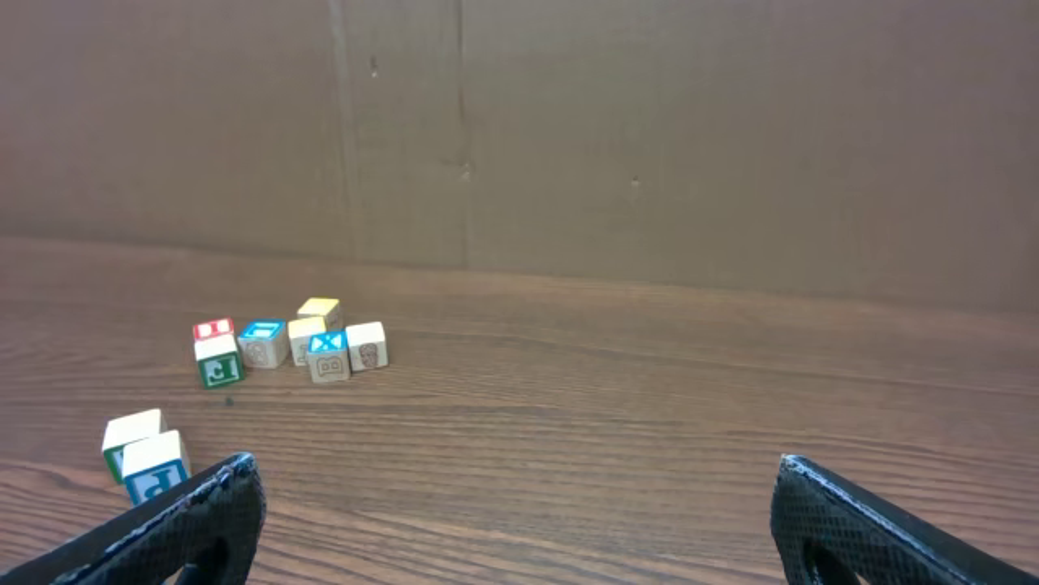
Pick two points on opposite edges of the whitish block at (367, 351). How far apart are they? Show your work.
True size ≈ 3.8 cm
Edges: (363, 324), (370, 367)
Size in the image = sqrt((370 - 363)^2 + (367 - 324)^2) = 44 px
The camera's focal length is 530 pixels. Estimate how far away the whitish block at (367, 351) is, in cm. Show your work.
Distance = focal length * true size / size in the image = 530 * 3.8 / 44 = 45.8 cm
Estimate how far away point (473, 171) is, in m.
0.599
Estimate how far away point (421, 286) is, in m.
0.606
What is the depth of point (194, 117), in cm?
64.0
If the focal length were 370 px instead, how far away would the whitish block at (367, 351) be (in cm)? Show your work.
Distance = focal length * true size / size in the image = 370 * 3.8 / 44 = 32.0 cm
